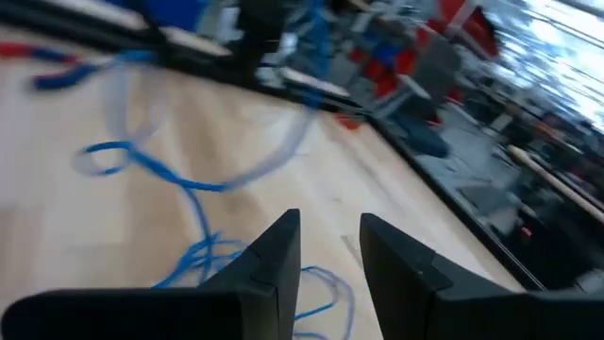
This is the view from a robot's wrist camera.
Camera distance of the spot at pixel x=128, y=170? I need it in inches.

Close to 11.0 inches.

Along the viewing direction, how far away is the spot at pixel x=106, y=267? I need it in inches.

Estimated at 8.2 inches.

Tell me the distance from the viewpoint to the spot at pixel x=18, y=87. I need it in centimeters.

28.6 centimeters or so.

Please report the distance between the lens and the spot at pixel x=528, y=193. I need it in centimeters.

I'd say 232.7 centimeters.

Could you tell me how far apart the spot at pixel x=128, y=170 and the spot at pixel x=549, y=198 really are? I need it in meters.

2.739 meters

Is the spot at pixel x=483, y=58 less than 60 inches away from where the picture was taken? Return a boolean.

False

